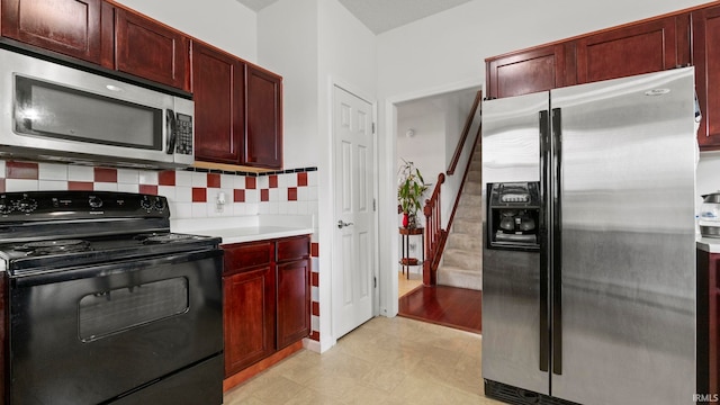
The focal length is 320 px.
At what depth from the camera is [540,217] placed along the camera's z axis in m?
1.66

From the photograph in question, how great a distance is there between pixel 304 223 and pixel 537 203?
1.57m

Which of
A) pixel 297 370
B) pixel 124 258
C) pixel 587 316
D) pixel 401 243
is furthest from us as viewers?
pixel 401 243

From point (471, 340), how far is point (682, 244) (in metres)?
1.56

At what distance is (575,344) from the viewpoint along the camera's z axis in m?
1.59

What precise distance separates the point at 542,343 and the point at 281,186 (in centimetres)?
203

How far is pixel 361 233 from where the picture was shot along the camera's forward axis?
9.48ft

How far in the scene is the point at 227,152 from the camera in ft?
7.20

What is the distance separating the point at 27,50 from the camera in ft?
4.37

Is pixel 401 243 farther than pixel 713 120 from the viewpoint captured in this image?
Yes

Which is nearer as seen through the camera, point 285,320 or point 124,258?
point 124,258

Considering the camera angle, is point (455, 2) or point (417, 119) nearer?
point (455, 2)

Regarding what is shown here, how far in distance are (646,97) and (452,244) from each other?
3.23m

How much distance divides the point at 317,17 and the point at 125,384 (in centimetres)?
250

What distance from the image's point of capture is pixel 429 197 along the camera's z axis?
5.11 metres

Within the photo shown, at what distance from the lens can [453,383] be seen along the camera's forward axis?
77.8 inches

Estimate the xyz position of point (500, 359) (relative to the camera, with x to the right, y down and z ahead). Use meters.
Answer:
(0.78, 0.87, 1.77)

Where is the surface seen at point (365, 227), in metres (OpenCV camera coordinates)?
(0.05, 0.23, 2.93)

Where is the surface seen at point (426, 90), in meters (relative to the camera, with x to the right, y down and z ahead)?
(0.60, -1.00, 2.86)

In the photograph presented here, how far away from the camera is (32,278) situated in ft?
3.64

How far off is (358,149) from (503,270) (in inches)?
62.8

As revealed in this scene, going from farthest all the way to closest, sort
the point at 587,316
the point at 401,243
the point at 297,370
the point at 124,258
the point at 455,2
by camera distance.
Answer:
the point at 401,243, the point at 455,2, the point at 297,370, the point at 587,316, the point at 124,258

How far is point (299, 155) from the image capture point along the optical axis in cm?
251
